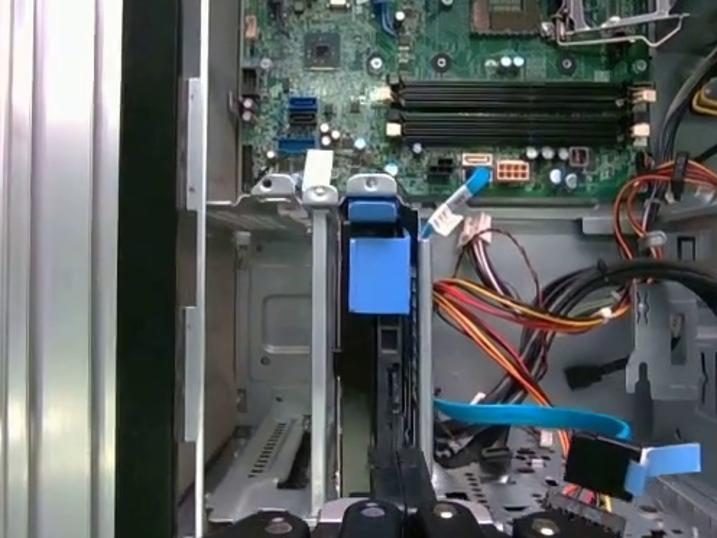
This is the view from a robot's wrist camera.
The z-distance from the camera to point (x=587, y=248) is 35 centimetres.
From the lens, the disk at (x=386, y=344) is about 21 centimetres away.
In camera coordinates, the drive cage at (x=275, y=330) has a depth of 36 centimetres.
Point (x=38, y=441) has a depth from the camera of 36 centimetres.
Relative to the camera, point (x=252, y=47) sits at a depth of 34 centimetres.
Of point (x=379, y=349) and point (x=672, y=9), the shallower in depth is point (x=379, y=349).
The camera's distance to point (x=643, y=288) comes out to 30 centimetres.
